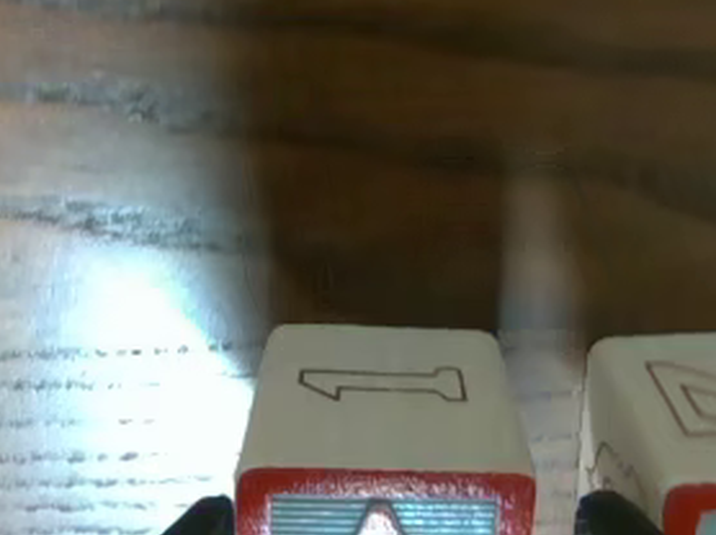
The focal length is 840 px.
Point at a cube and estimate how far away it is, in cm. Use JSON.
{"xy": [387, 461], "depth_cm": 8.4}
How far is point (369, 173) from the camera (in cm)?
10.1
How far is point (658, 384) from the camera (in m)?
0.098
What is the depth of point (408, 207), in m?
0.103
